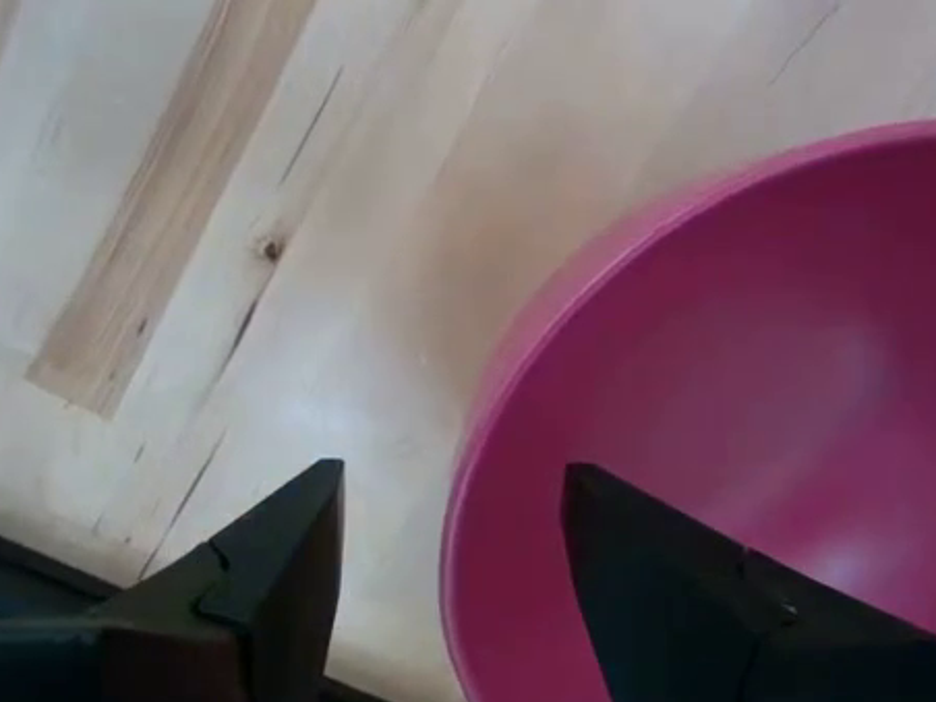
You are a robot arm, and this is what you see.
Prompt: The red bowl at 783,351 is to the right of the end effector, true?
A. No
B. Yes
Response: B. Yes

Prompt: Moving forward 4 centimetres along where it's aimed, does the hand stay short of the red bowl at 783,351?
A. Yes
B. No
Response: A. Yes

